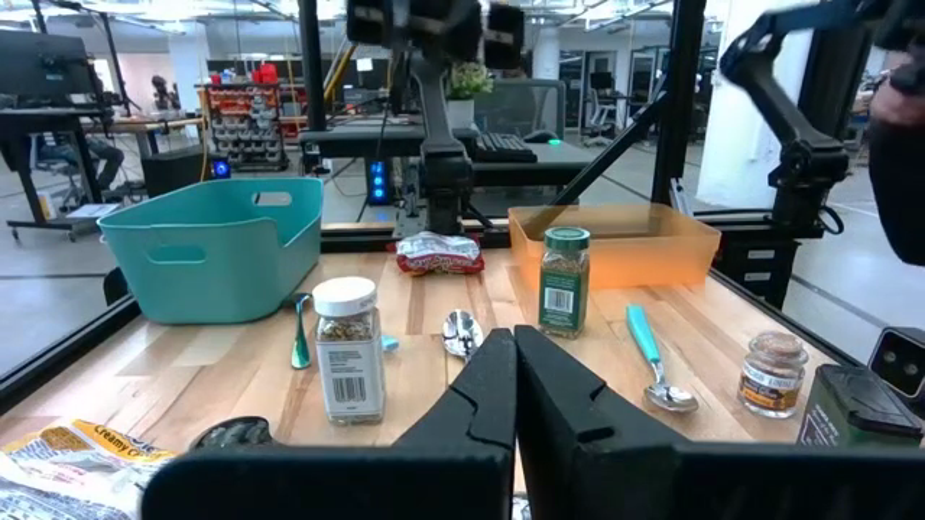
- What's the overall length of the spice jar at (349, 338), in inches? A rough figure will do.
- It measures roughly 4 in.
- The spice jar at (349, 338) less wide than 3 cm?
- no
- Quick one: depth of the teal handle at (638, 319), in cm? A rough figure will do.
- It's roughly 49 cm from the lens.
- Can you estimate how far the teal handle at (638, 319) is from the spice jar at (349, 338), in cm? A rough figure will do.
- Around 30 cm.
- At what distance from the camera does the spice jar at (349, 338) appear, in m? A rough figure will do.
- Maybe 0.33 m.
